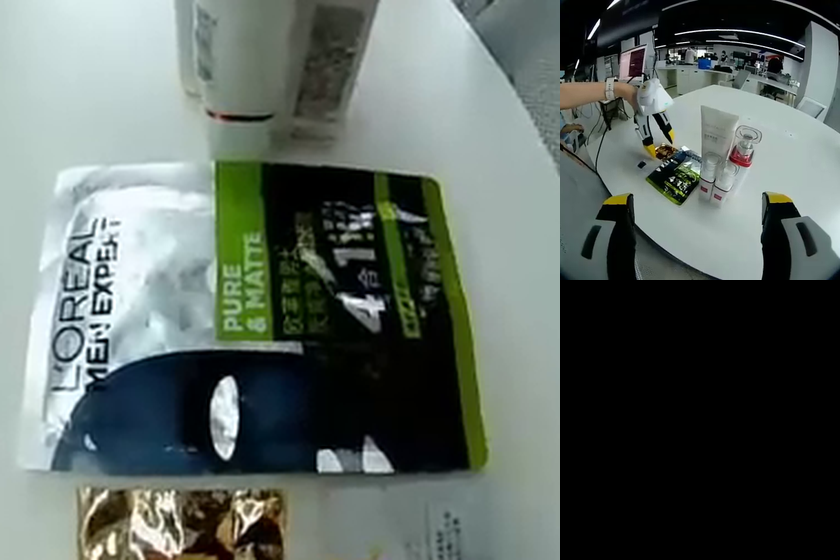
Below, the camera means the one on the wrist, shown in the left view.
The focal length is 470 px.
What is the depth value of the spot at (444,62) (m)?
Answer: Depth: 0.254 metres.
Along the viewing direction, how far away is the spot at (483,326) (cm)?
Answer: Looks like 17.1 centimetres.
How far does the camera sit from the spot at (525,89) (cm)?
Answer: Somewhere near 25.7 centimetres.
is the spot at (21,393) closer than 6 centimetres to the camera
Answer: No
